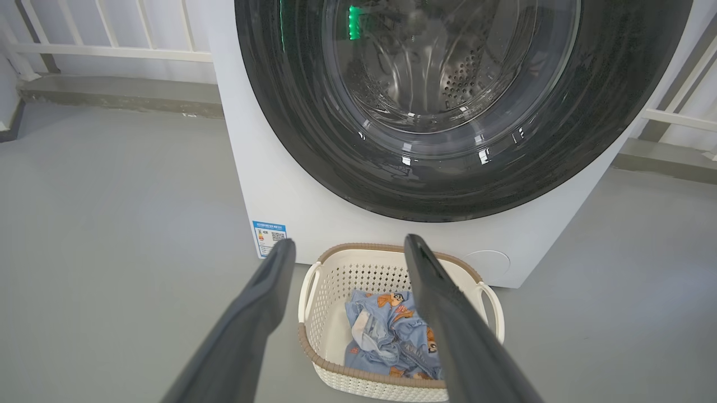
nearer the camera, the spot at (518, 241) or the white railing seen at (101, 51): the spot at (518, 241)
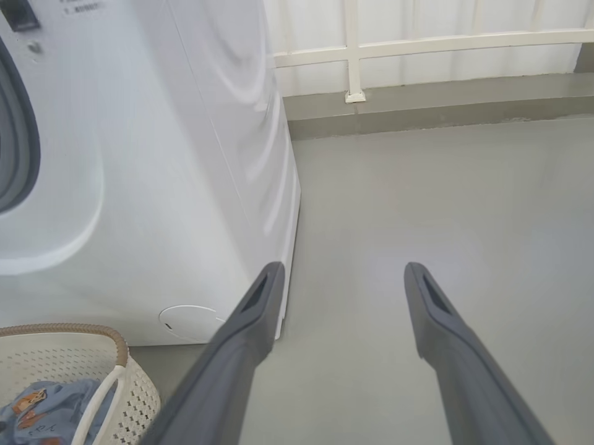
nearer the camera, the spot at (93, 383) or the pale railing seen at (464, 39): the spot at (93, 383)
